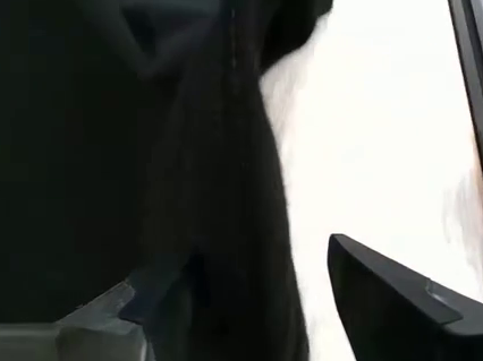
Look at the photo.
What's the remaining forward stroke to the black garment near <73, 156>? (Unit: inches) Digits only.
3.1

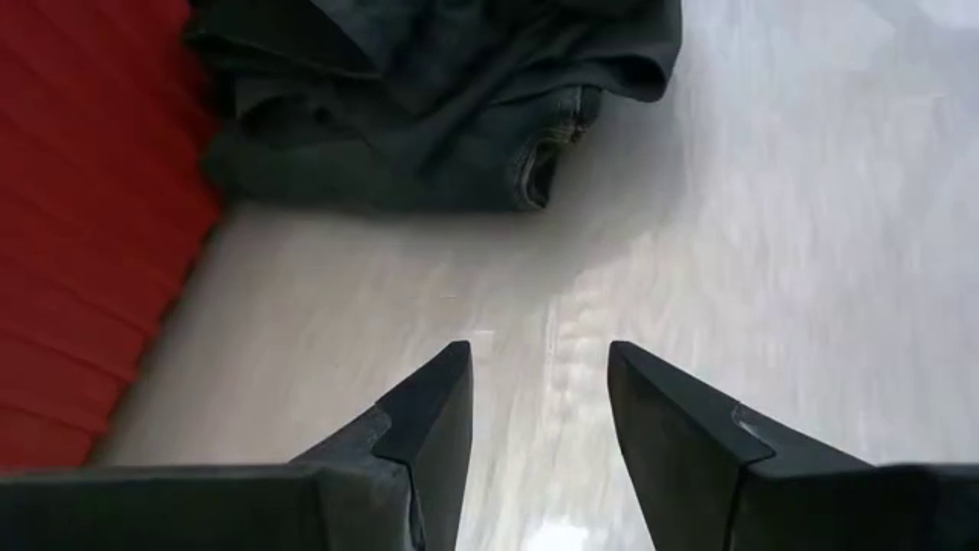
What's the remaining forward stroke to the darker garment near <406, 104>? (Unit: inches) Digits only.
6.8

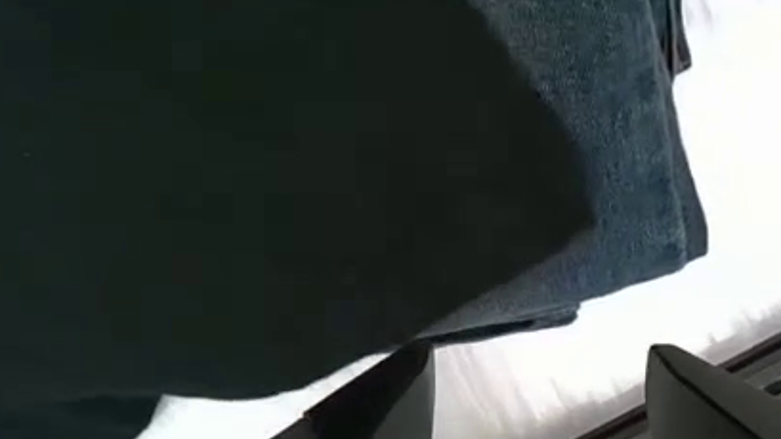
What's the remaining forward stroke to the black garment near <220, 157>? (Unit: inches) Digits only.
2.4

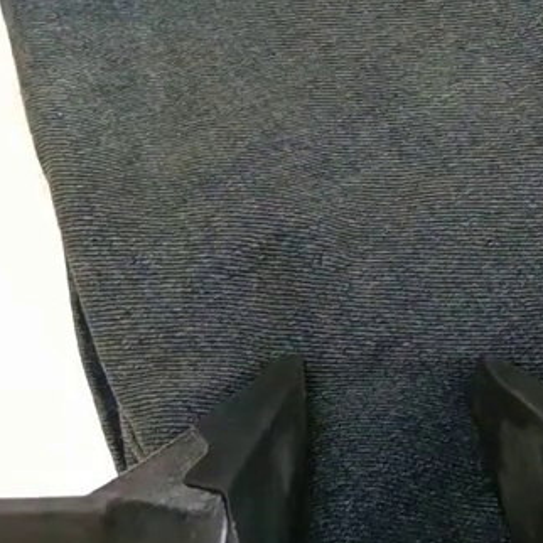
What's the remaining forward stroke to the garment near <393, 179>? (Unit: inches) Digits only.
1.0

